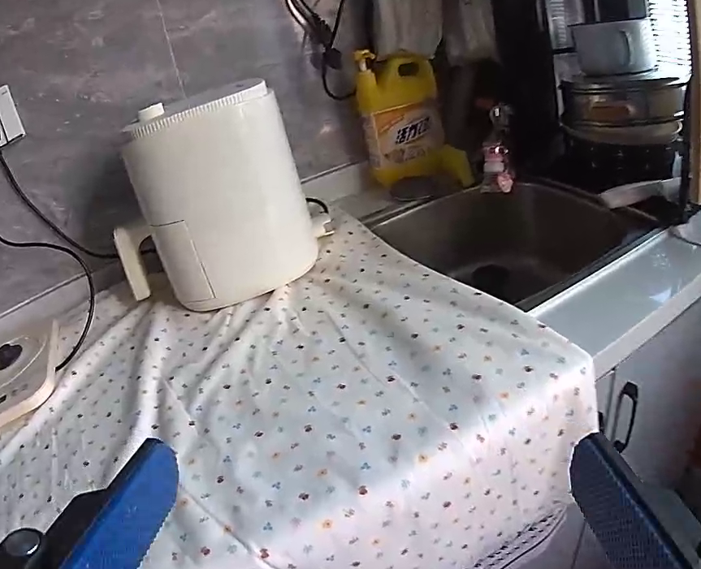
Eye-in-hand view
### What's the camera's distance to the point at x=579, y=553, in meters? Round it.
0.69 meters

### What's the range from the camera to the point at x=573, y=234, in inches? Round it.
28 inches

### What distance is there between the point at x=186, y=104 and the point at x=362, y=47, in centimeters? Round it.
36 centimeters

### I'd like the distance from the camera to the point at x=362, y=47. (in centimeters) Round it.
79 centimeters

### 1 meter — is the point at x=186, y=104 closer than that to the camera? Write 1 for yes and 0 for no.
1

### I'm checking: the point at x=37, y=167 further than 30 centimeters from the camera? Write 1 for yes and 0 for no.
1

